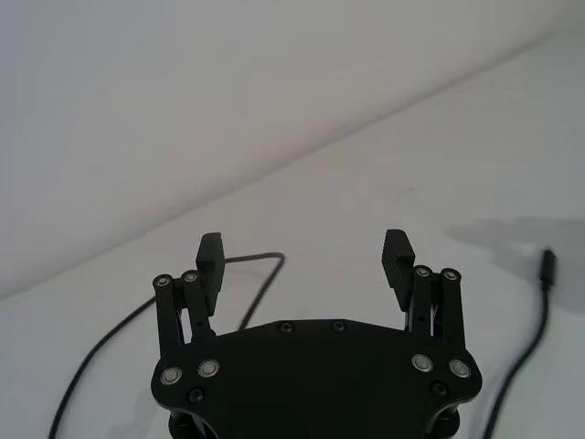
Depth reading at point x=192, y=64 (cm)? Digits only.
Answer: 45.0
Distance between point x=32, y=189 and point x=554, y=298 please
In cm, please. Digits only.
Answer: 52.6
Range to point x=503, y=285 (cm)? Digits only.
Answer: 30.7
